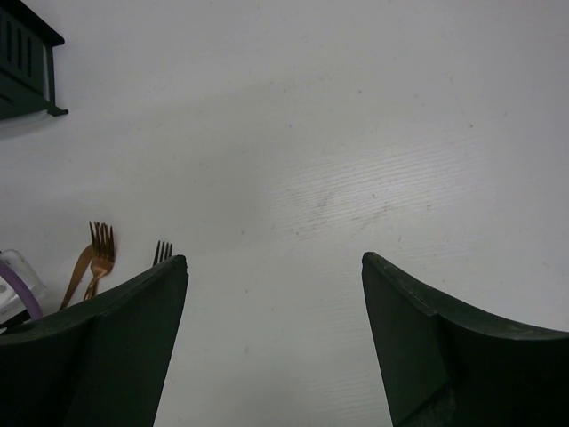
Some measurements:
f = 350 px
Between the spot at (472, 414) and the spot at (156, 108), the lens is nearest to the spot at (472, 414).
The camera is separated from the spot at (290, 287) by 36.8cm.
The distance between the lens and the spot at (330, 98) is 39.7cm.
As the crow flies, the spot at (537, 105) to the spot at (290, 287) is 32.5cm.
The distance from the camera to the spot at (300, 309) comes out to 36.3cm.
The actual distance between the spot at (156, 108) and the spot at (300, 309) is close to 28.8cm.
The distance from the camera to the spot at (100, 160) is 41.9cm.
